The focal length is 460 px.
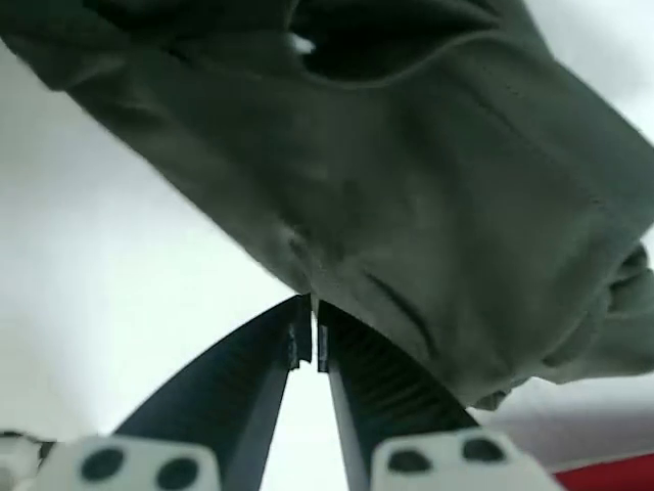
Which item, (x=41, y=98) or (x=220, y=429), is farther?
(x=41, y=98)

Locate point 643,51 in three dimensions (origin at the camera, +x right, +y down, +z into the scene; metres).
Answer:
(0.086, -0.051, 0.123)

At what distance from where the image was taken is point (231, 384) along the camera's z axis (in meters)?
0.10

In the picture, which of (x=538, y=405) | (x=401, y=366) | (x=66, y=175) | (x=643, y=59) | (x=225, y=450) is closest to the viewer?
(x=225, y=450)

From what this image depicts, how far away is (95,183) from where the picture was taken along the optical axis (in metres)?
0.16

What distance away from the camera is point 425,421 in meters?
0.08

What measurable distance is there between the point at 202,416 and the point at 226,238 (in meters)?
0.09

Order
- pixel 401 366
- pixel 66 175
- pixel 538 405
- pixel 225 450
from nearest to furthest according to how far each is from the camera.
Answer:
pixel 225 450 < pixel 401 366 < pixel 66 175 < pixel 538 405

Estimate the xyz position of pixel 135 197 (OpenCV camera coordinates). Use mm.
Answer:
(-64, -15, 159)

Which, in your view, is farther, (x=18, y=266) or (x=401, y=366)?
(x=18, y=266)

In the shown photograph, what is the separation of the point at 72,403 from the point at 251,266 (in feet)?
0.40

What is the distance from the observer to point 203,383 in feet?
0.31

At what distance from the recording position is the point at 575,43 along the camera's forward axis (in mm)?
124

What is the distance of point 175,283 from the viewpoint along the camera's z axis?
0.17 metres

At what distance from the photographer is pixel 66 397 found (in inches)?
8.37

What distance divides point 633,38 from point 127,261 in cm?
17.4

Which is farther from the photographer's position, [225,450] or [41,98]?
[41,98]

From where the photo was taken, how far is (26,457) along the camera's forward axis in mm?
229

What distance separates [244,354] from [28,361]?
0.15m

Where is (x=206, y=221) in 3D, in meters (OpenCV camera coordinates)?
(-0.040, -0.007, 0.161)

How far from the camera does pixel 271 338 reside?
0.370 feet

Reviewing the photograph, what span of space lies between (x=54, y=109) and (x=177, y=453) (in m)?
0.12

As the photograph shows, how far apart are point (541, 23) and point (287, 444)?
0.19 metres
